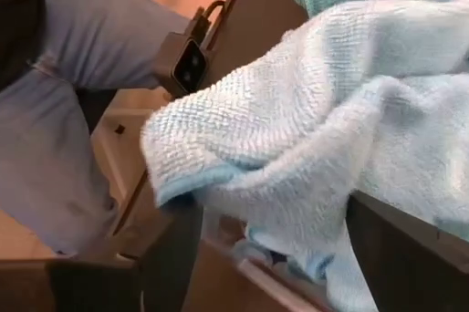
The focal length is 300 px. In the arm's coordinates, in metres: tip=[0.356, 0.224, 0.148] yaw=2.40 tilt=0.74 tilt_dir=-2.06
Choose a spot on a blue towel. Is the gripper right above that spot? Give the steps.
Blue towel: at (385, 107)
Spot straight below the gripper: (279, 200)
Error right in the picture ≈ 0.040 m
Error up in the picture ≈ 0.031 m
Picture right, in the arm's axes = (cos(yaw), sin(yaw)) = (cos(2.40), sin(2.40)) = (-0.737, 0.675)
Picture up, in the arm's axes = (-sin(yaw), cos(yaw)) = (-0.675, -0.737)
Move = error right · picture right + error up · picture up = 0.040 · (-0.737, 0.675) + 0.031 · (-0.675, -0.737) = (-0.050, 0.004) m
New position = tip + move = (0.356, 0.224) + (-0.050, 0.004) = (0.306, 0.228) m
Length of the move = √((-0.050)² + 0.004²) = 0.050 m
Lined up (within 0.02 m)? 0.050 ≥ 0.02, so no
